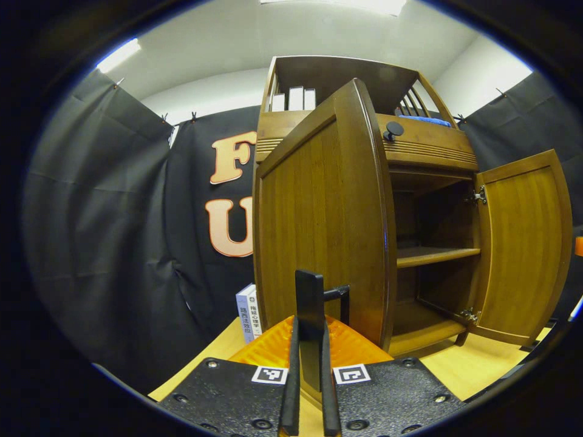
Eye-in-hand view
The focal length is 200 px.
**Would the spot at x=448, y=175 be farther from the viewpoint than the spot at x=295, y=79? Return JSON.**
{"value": false}

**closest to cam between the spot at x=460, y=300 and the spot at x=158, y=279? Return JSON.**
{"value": "spot at x=460, y=300"}

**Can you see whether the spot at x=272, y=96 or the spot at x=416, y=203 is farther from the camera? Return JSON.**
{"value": "spot at x=416, y=203"}

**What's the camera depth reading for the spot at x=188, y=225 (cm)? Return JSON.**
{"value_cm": 89.5}

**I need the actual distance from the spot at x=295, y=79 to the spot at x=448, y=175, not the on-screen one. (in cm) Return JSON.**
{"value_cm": 67.4}

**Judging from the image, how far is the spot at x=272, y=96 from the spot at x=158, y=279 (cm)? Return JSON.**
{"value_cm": 96.6}

